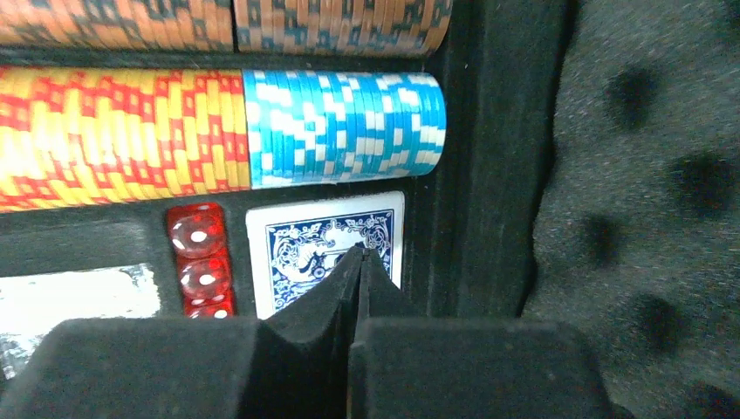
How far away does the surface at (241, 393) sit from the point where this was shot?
roughly 32 mm

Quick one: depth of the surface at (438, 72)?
roughly 139 mm

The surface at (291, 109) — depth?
roughly 116 mm

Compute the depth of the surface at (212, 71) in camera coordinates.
roughly 116 mm

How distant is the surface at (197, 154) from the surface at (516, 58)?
roughly 106 mm

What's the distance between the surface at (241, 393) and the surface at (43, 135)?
roughly 101 mm

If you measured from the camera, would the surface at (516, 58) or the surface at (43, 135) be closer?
the surface at (43, 135)

